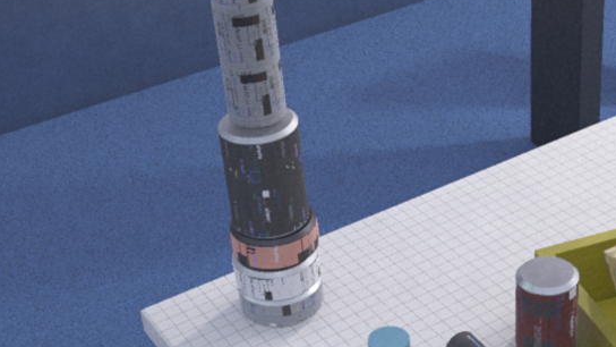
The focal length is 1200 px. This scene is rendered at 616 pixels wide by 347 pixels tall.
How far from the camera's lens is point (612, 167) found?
137.8cm

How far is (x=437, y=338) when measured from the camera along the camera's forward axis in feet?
3.762

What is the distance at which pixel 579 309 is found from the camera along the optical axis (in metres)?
1.053

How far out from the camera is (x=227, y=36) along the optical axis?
104.3 cm

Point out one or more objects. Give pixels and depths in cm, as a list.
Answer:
- can (546, 331): 99.8 cm

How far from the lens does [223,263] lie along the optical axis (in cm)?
246.1

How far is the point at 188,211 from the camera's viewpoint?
8.675 ft
